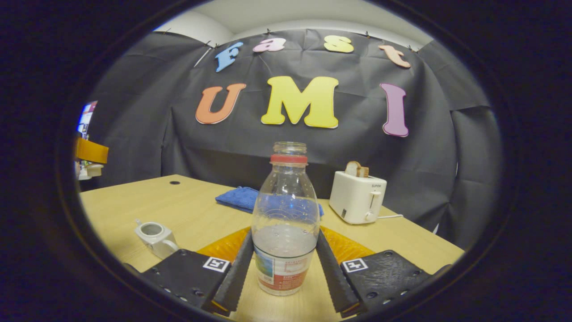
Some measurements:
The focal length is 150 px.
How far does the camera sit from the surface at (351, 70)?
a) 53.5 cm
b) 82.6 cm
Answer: a)
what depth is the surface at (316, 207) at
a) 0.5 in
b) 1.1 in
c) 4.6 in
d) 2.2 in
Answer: c)
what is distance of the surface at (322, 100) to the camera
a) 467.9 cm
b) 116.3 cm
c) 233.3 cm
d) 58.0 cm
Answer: d)
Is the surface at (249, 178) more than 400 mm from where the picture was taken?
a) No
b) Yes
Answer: b)
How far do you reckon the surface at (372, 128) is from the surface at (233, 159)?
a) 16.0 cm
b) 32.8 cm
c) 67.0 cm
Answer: c)
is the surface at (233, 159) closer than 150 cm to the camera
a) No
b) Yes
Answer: b)
